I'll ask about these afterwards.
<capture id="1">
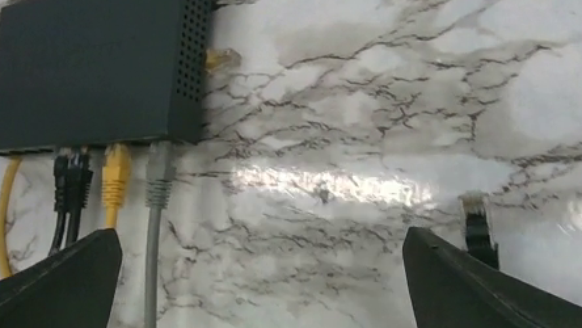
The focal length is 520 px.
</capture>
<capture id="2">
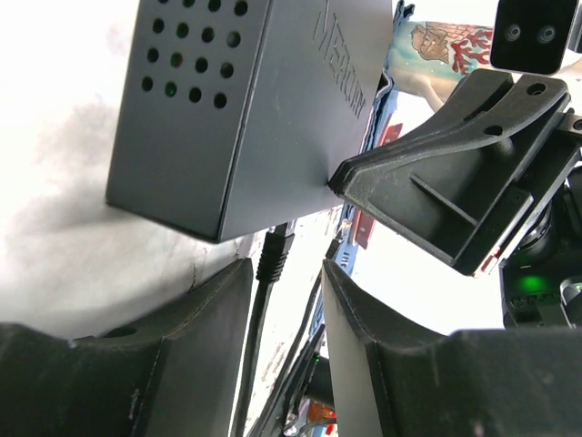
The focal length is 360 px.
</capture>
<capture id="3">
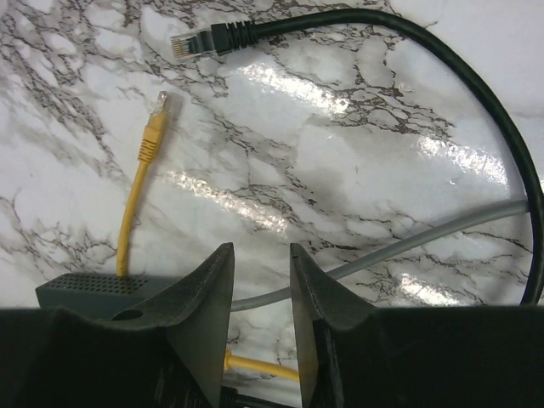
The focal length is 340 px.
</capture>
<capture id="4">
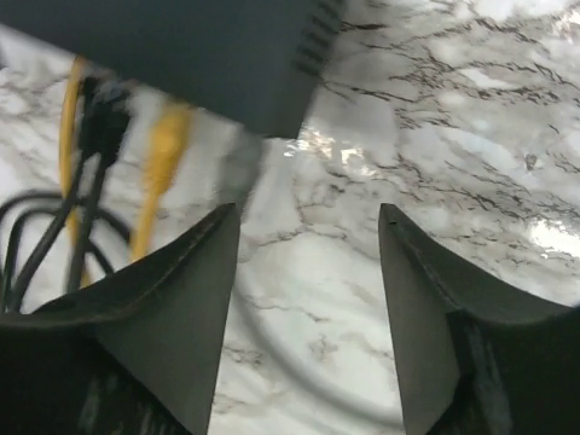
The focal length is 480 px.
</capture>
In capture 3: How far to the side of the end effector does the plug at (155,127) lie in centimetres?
6.2 centimeters to the left
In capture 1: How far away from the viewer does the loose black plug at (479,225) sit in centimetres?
approximately 20.1 centimeters
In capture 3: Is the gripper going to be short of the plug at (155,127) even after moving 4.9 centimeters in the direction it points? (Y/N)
Y
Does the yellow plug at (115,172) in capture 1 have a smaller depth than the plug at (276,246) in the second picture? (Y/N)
N
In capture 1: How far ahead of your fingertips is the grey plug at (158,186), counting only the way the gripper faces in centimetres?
approximately 8.3 centimeters
